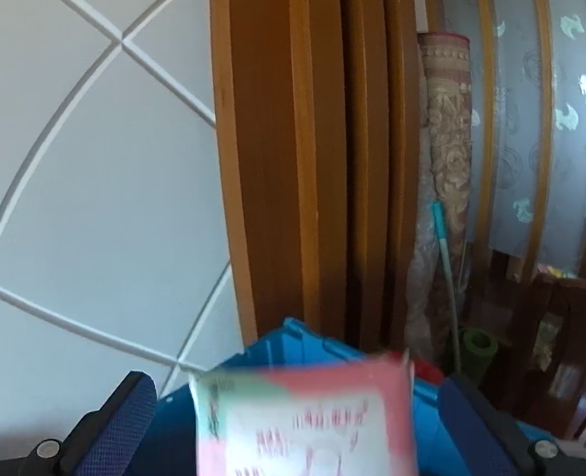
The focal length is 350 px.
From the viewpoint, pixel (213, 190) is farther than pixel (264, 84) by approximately 11.3cm.
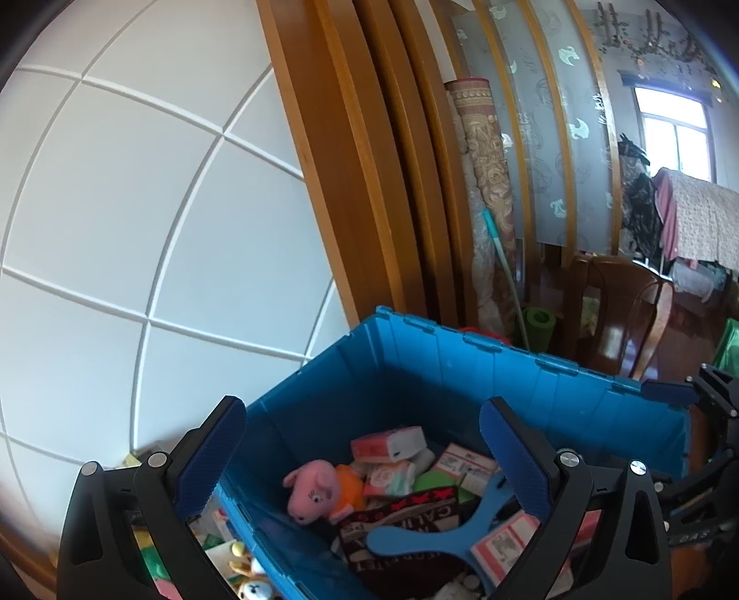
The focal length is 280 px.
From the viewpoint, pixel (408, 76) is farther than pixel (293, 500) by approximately 17.8cm.
